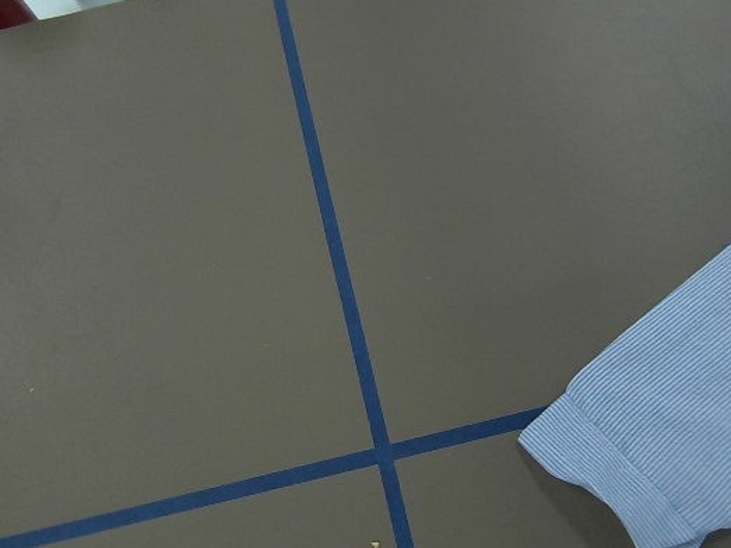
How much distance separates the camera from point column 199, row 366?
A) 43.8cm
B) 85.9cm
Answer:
A) 43.8cm
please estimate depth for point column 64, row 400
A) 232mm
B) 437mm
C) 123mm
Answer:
B) 437mm
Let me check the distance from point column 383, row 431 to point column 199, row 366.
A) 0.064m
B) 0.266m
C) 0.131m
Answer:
C) 0.131m
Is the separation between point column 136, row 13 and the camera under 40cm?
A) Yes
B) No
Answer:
B) No
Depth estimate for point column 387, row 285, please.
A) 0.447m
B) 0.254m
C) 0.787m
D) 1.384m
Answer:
A) 0.447m
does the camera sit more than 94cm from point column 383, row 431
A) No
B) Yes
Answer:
A) No
